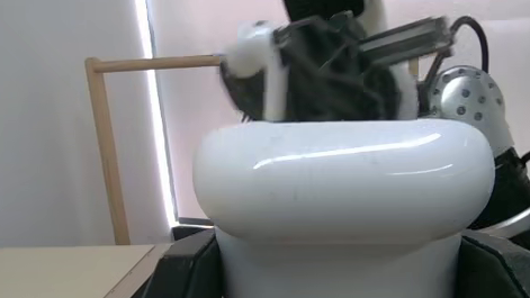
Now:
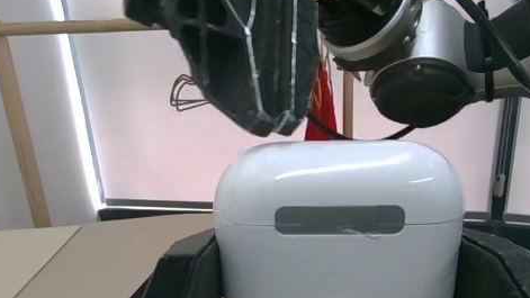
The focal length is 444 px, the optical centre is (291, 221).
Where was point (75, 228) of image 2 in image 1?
[149, 247]
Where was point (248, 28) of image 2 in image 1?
moved
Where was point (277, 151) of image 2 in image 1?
moved
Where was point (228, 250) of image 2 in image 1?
on the gripper
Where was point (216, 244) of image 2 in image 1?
on the gripper
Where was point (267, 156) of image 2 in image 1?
moved
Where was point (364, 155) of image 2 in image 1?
moved
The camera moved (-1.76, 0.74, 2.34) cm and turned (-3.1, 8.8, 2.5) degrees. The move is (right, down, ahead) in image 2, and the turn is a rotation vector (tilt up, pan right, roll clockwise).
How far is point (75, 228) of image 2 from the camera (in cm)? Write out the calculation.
In image 1: (149, 247)
Lens distortion: small
With the camera's turn undone = (149, 247) rotated by (3.1, -8.8, -2.5) degrees = (71, 232)
Shift in x = 71 - 75 = -4 px, too small to triangulate
Depth ≈ 65.9 cm
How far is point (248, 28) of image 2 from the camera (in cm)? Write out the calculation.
In image 1: it moved, so can't triangulate
Depth ≈ 7.4 cm
